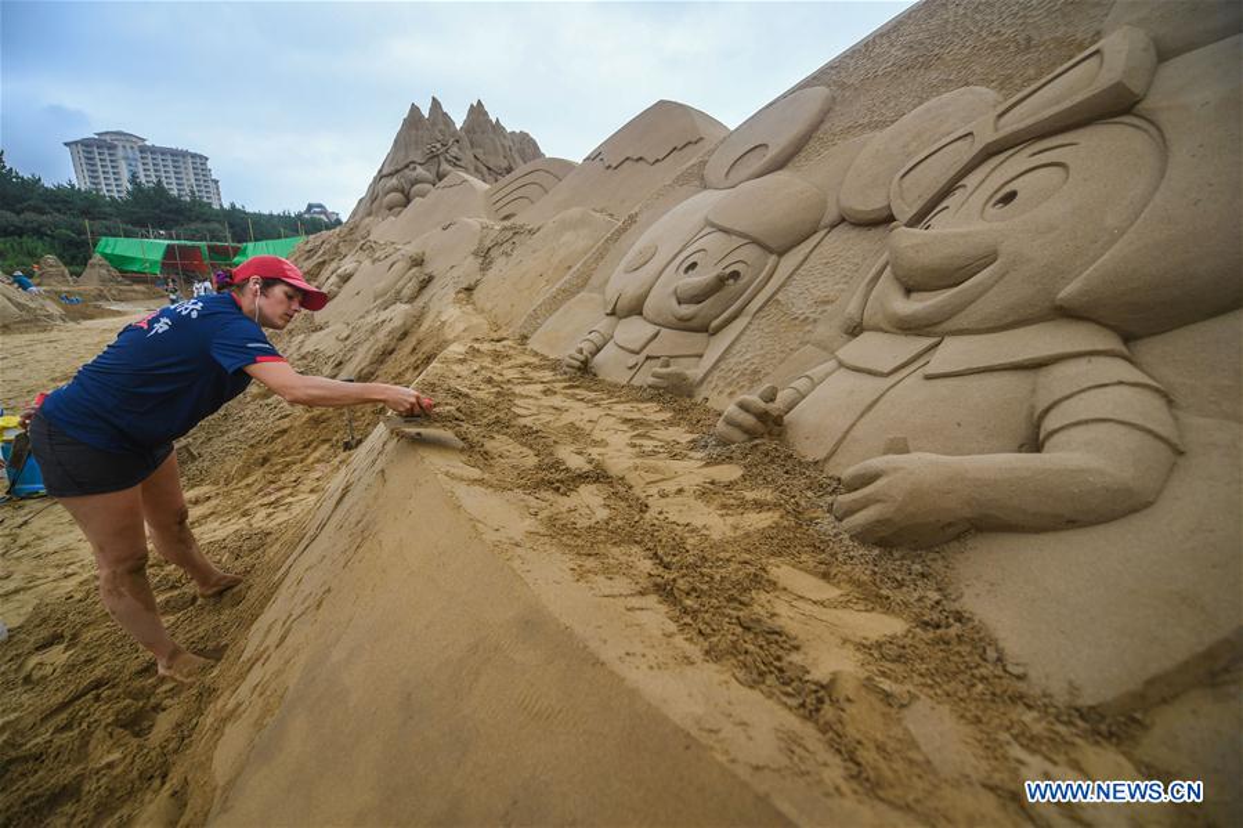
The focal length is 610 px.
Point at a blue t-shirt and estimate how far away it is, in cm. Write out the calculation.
Location: (161, 376)
Endpoints: (61, 429), (257, 326)
Span in the image = √((257 - 61)² + (429 - 326)²) = 221 px
Real span ≈ 58.8 cm
Depth = focal length × real span / span in the image = 610 × 58.8 / 221 = 162.3 cm
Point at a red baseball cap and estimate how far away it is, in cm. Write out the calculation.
Location: (282, 274)
Endpoints: (244, 261), (326, 297)
Span in the image = √((326 - 244)² + (297 - 261)²) = 90 px
Real span ≈ 26.0 cm
Depth = focal length × real span / span in the image = 610 × 26.0 / 90 = 176.2 cm
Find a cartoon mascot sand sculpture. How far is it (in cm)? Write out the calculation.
Location: (712, 256)
Endpoints: (615, 380), (831, 101)
Span in the image = √((831 - 615)² + (380 - 101)²) = 353 px
Real span ≈ 170.1 cm
Depth = focal length × real span / span in the image = 610 × 170.1 / 353 = 293.9 cm
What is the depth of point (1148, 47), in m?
1.711
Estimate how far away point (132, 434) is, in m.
1.629
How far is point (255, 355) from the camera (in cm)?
157.7
